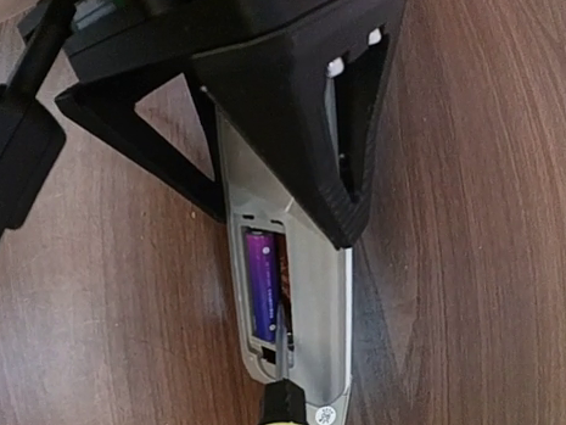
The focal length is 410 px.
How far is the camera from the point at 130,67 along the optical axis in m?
0.08

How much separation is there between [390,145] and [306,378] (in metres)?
0.15

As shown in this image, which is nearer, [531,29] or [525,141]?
[525,141]

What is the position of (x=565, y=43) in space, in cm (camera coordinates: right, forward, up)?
(24.6, 28.3, 15.2)

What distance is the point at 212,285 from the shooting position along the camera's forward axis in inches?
8.04

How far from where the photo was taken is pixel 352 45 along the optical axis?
0.267 ft

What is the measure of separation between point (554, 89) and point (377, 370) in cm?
25.3

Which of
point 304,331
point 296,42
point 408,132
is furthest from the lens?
point 408,132

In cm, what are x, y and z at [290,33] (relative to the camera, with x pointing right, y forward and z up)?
(0.1, 6.2, 2.9)

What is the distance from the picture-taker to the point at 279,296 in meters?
0.14

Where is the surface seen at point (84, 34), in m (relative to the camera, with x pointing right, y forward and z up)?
(-0.046, 0.084, 0.043)

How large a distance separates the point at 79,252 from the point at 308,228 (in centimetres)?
13.5

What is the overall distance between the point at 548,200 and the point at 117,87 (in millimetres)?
270

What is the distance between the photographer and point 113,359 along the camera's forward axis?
189 mm

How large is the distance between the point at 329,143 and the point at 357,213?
0.04 metres

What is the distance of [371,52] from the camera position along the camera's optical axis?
0.344 ft

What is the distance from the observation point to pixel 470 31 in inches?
10.38

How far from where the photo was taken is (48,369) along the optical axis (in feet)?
0.60

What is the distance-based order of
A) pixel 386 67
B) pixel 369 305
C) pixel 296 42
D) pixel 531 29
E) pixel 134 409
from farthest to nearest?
1. pixel 531 29
2. pixel 369 305
3. pixel 134 409
4. pixel 386 67
5. pixel 296 42

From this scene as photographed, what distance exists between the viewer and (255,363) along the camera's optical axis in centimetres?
15.5

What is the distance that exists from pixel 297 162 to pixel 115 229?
14.5 centimetres

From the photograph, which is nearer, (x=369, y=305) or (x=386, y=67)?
(x=386, y=67)

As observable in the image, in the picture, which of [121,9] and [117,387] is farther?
[117,387]
